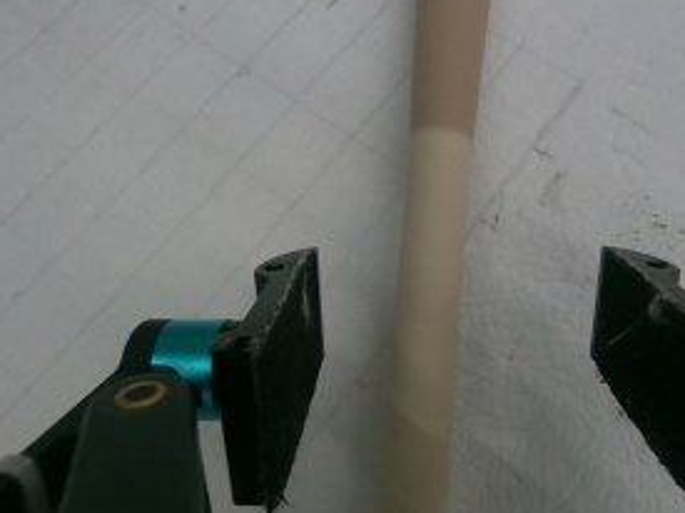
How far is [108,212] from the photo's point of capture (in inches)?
5.68

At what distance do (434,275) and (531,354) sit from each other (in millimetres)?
28

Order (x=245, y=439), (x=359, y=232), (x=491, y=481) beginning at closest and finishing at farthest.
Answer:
1. (x=245, y=439)
2. (x=491, y=481)
3. (x=359, y=232)

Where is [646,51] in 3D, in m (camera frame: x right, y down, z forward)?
(0.080, -0.054, 0.135)

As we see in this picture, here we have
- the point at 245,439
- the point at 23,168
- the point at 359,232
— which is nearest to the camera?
the point at 245,439

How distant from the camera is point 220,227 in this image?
0.137 m

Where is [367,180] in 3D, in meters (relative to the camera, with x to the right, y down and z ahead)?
(0.007, -0.019, 0.135)

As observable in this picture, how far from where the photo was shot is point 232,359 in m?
0.065

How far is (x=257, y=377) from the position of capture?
6.6 centimetres

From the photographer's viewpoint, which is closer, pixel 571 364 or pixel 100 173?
pixel 571 364

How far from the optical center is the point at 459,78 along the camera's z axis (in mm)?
137

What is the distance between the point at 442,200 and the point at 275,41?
0.068 metres

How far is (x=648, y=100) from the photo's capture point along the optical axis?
13.0 cm

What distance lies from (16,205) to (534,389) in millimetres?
137

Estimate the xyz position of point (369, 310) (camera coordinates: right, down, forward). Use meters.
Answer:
(0.007, 0.012, 0.124)

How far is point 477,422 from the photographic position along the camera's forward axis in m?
0.111

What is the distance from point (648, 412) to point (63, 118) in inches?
6.20

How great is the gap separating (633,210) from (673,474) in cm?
6.9

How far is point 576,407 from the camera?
0.357 ft

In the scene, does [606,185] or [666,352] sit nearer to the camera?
[666,352]

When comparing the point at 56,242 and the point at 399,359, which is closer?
the point at 399,359

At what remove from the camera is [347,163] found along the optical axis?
0.451 feet

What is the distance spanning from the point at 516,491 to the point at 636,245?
61 mm
